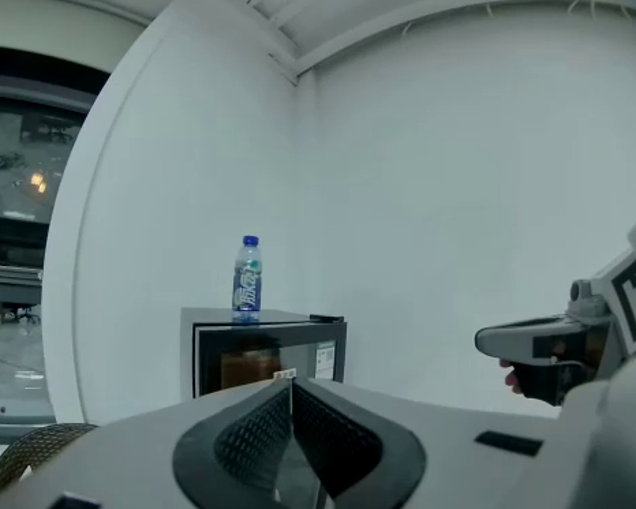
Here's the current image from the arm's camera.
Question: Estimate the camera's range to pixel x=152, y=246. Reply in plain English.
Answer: I'd say 55.0 centimetres.

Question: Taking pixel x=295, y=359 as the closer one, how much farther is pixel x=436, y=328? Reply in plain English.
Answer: 30.9 centimetres.

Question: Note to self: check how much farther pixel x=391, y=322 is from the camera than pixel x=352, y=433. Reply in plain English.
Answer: by 76.6 centimetres

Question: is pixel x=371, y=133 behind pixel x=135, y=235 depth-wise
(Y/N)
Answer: Y

